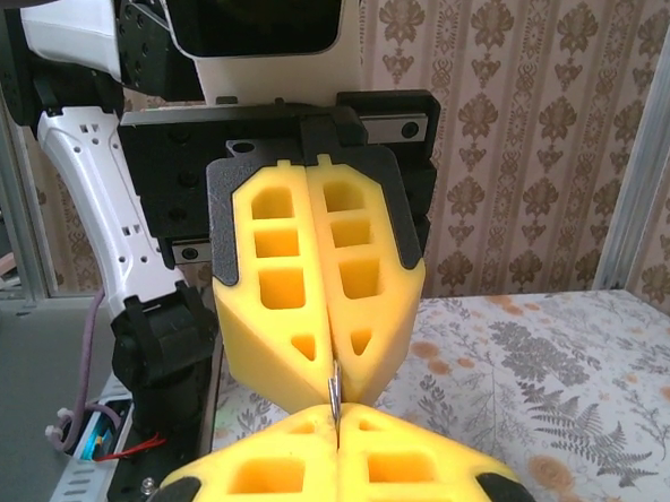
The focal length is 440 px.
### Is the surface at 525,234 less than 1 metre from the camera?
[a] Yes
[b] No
[a]

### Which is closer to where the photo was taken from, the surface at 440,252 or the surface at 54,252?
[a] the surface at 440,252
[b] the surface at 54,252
[b]

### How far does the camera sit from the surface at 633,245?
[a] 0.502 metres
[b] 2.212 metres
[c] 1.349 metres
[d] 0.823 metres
[d]

